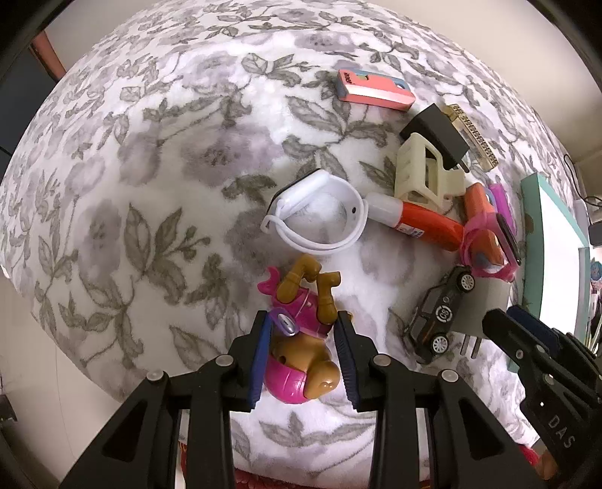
The picture puts the toy dog at (301,361) at a depth of 0.11 m.
The floral blanket at (151,169) has a depth from the camera of 0.15 m.
From the lens, the point at (415,332) is about 0.13 m away.
Subtracting the depth of the point at (330,365) from that of the point at (167,205) gives 0.03 m.
